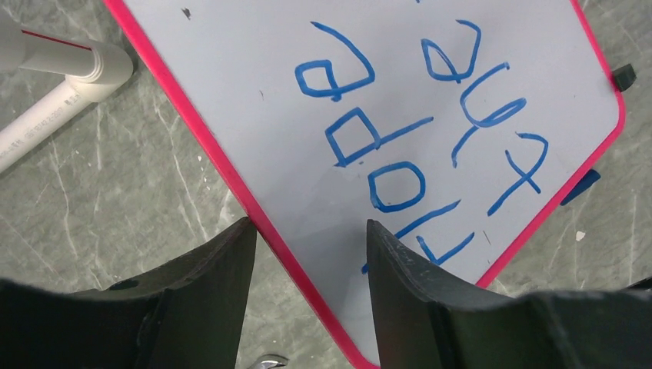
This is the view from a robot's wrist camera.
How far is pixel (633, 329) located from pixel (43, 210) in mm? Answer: About 439 mm.
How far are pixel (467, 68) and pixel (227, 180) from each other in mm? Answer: About 149 mm.
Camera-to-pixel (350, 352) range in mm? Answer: About 145 mm.
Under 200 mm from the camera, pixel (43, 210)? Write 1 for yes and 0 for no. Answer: 0
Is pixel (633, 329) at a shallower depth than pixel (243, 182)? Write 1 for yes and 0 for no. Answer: 1
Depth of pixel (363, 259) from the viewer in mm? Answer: About 152 mm.
